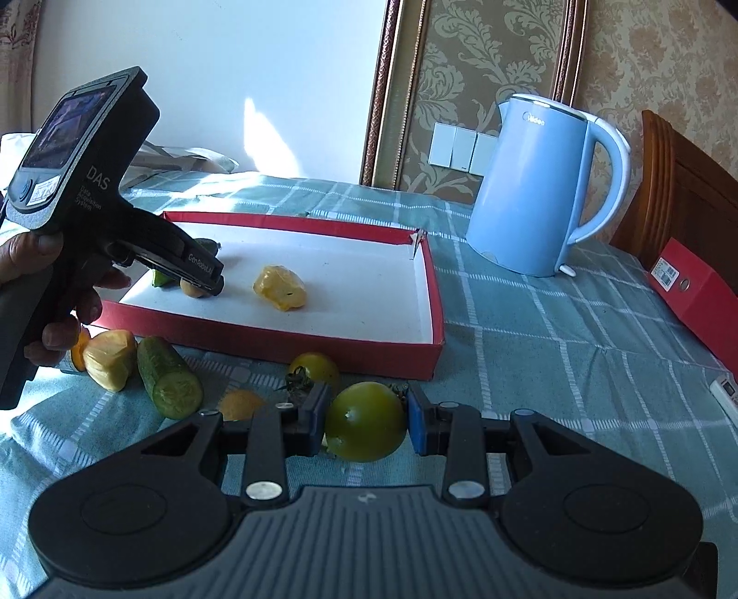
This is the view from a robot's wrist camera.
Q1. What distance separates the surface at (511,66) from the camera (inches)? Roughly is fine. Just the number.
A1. 21

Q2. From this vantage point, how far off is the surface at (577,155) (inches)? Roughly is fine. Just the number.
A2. 13

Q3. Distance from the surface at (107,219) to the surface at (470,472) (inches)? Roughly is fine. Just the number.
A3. 7

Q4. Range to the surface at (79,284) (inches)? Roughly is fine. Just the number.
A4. 6

